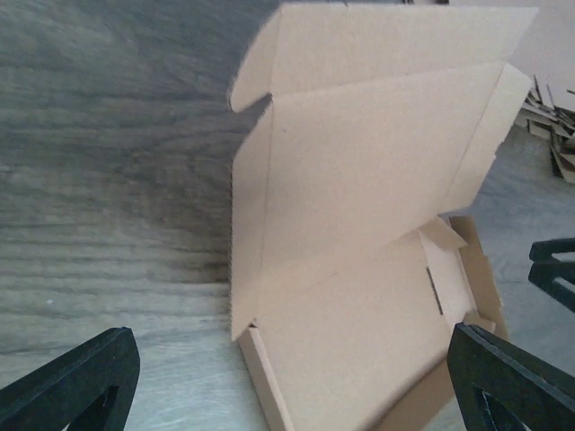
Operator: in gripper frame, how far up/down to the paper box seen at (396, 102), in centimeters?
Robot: up 5.1cm
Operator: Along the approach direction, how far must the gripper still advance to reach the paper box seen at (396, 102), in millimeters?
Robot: about 105mm
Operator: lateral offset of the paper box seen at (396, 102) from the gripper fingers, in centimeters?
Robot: right 5.0cm
